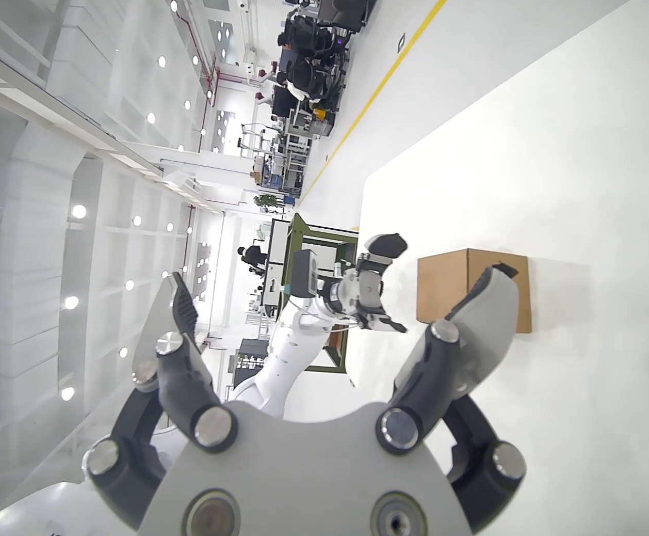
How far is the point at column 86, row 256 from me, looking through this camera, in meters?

3.72 meters.

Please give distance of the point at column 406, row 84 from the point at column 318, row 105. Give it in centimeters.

178 centimeters.

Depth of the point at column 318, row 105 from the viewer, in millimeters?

3037 millimeters.

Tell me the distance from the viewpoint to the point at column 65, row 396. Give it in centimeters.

346 centimeters.

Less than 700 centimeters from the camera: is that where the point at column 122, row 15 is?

Yes.

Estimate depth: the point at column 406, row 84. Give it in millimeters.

1611 millimeters.

